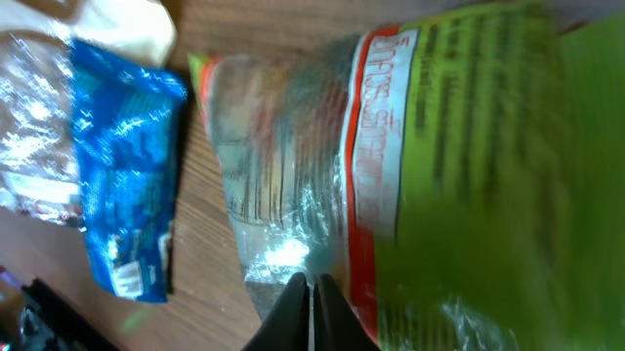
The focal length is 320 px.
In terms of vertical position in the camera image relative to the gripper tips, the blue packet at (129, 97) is further up.
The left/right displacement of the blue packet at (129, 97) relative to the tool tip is 88 mm left.
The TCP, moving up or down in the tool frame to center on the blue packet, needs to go 42 mm up.
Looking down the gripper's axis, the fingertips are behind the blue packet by 82 mm.
